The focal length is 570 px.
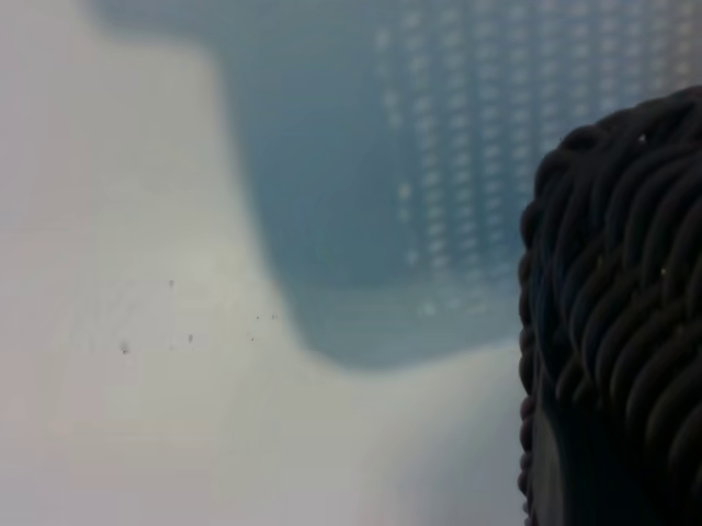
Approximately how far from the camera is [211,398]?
0.206 metres

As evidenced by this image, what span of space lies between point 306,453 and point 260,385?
41mm

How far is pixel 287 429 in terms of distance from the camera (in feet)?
0.733

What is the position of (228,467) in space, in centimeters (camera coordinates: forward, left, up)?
(22.1, 5.0, -8.5)

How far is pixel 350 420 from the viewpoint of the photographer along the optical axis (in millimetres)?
234

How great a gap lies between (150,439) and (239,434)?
0.032 m

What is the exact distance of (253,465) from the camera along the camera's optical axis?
0.738 ft

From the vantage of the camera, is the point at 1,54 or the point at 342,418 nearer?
the point at 1,54

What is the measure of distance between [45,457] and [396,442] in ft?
0.447

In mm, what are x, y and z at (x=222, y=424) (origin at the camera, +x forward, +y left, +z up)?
(212, 51, -66)

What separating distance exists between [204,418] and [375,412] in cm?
7.1

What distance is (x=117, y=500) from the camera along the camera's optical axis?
21.1 cm

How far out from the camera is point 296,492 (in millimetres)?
240

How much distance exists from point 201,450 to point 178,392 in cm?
2.8

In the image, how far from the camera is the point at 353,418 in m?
0.234

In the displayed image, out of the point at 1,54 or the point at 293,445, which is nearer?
the point at 1,54

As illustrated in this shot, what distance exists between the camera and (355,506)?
258 millimetres

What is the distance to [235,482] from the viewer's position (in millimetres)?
226

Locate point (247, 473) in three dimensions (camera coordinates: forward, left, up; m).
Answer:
(0.226, 0.044, -0.090)

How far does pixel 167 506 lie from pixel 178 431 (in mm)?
37
